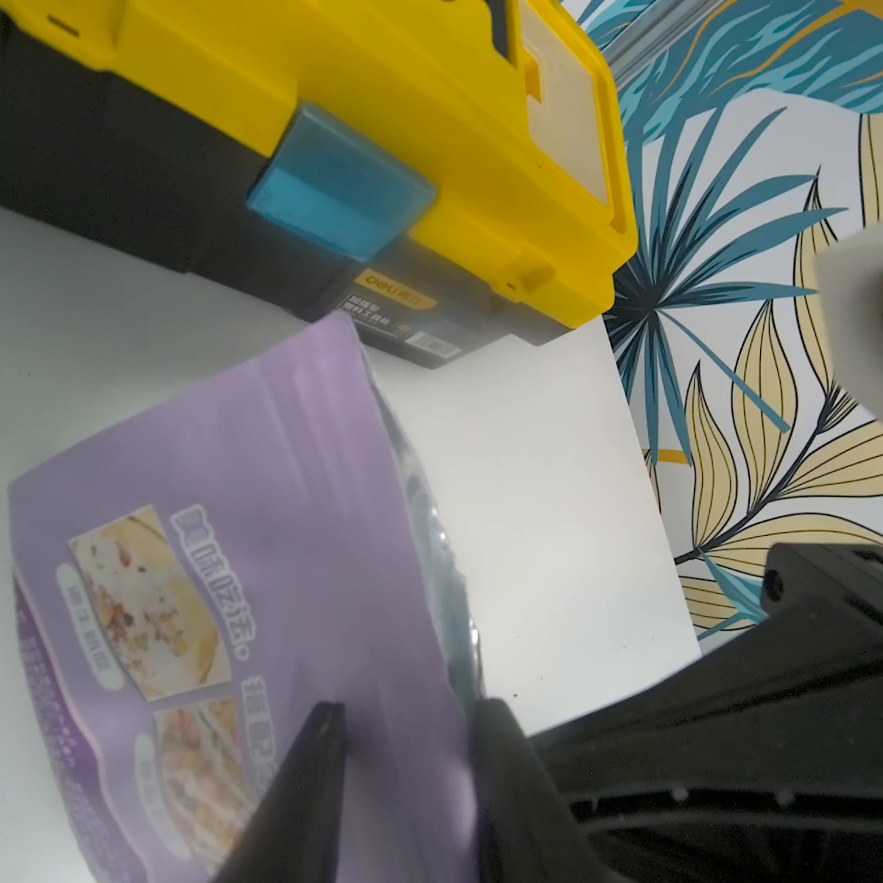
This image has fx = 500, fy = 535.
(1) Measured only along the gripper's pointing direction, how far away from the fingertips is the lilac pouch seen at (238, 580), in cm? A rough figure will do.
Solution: 2
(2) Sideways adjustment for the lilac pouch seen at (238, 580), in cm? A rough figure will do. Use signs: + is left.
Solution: 4
